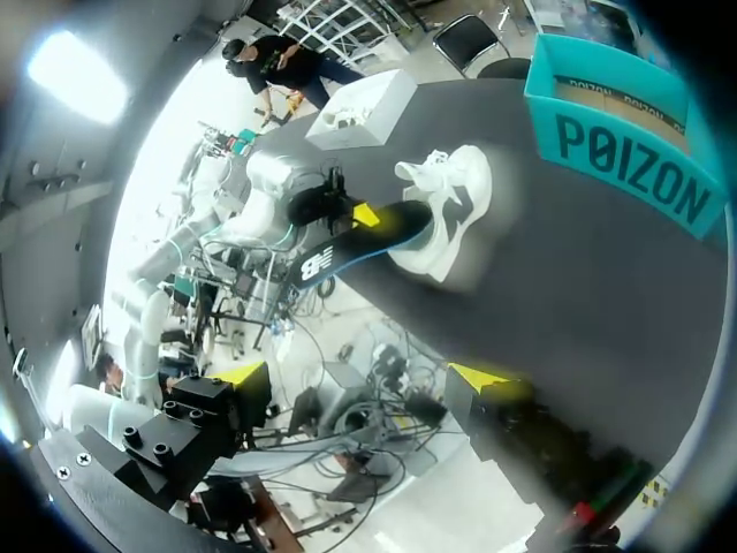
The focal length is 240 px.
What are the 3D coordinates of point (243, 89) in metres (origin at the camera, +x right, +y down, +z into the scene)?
(-2.261, -3.676, 3.222)

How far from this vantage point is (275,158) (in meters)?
0.456

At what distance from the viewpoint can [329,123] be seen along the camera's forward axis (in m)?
0.768

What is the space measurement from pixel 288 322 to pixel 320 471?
51.60 inches

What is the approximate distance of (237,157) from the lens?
257.2cm

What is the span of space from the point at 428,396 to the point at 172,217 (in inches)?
81.63

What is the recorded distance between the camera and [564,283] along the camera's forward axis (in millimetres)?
277

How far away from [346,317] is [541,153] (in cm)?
150.6

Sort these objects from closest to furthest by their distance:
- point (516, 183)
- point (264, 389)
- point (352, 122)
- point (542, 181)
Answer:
point (264, 389)
point (542, 181)
point (516, 183)
point (352, 122)

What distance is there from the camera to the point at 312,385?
3.991ft

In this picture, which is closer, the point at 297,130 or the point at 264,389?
the point at 264,389

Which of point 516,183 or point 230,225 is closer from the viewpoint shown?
point 516,183

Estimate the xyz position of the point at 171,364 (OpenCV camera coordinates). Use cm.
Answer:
(-329.5, 148.4, 309.1)

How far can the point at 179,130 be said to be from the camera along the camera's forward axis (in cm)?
280.0

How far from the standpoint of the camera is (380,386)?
1.173 m

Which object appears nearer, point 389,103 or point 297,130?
point 389,103

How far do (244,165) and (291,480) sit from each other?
3.035 meters

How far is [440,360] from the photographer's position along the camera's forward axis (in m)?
1.037

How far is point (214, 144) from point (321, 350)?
5.991 feet

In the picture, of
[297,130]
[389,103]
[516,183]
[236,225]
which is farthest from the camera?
[297,130]

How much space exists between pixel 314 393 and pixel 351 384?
8.16 inches

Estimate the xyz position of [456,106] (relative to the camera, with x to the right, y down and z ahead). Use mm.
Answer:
(259, -464, 495)

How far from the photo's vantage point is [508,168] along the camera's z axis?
0.378 metres
